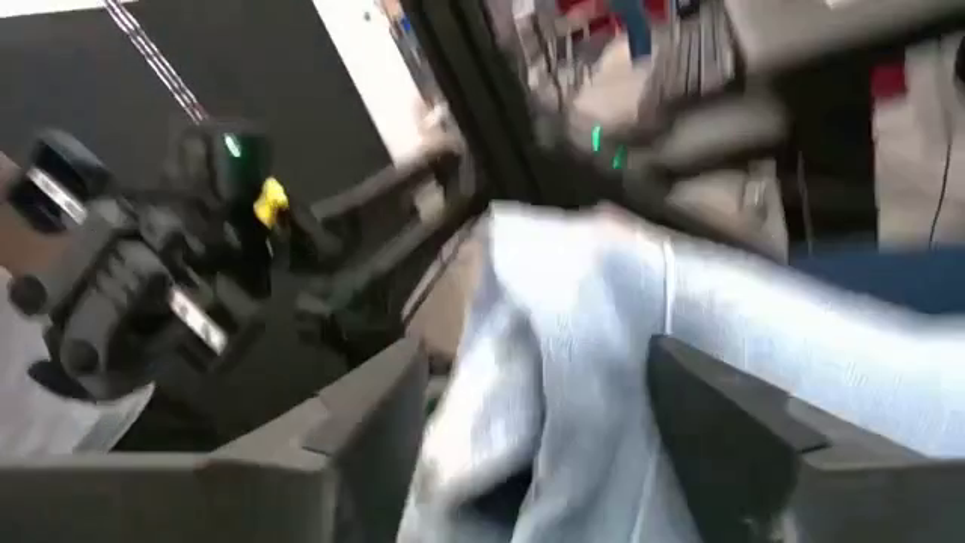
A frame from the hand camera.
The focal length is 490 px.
Getting the fingertips onto the pale blue garment at column 594, row 281 requires moving 13 mm to the right, 17 mm up and 4 mm forward.
